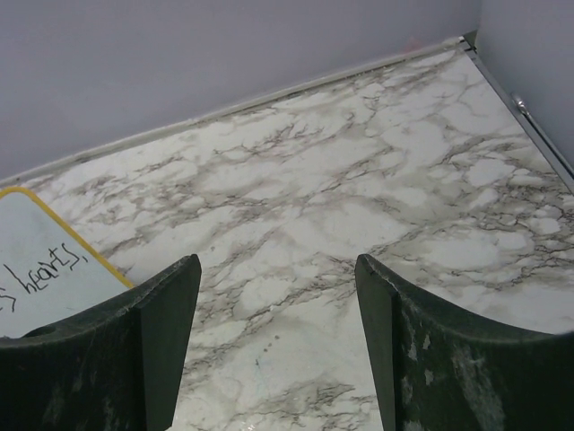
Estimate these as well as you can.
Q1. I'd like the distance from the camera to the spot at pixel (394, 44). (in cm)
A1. 63.3 cm from the camera.

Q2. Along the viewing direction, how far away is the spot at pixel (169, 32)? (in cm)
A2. Estimated at 57.1 cm.

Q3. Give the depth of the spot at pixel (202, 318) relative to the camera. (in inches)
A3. About 17.7 in.

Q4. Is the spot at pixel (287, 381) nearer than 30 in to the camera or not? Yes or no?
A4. Yes

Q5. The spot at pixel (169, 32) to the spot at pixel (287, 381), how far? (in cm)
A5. Roughly 55.2 cm in a straight line.

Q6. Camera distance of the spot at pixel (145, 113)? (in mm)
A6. About 696 mm from the camera.

